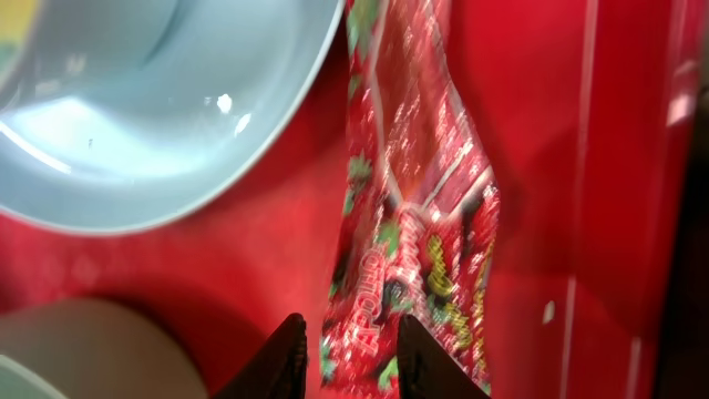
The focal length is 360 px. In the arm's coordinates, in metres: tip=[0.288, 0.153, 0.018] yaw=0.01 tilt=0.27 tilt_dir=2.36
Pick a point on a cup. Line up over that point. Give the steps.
Cup: pixel (74, 42)
Where the gripper would land: (362, 296)
Offset right in the image ≈ -0.060 m
Offset up in the image ≈ 0.071 m
Image right, in the arm's axes = (cos(yaw), sin(yaw)) = (cos(0.01), sin(0.01)) = (1.000, 0.010)
Image up, in the arm's axes = (-sin(yaw), cos(yaw)) = (-0.010, 1.000)
Move = offset right · image right + offset up · image up = -0.060 · (1.000, 0.010) + 0.071 · (-0.010, 1.000) = (-0.061, 0.070) m
Goal = tip + move = (0.288, 0.153) + (-0.061, 0.070) = (0.227, 0.223) m
Distance to move = √((-0.061)² + 0.070²) = 0.093 m
Lined up before the move (within 0.02 m)? 0.093 ≥ 0.02, so no
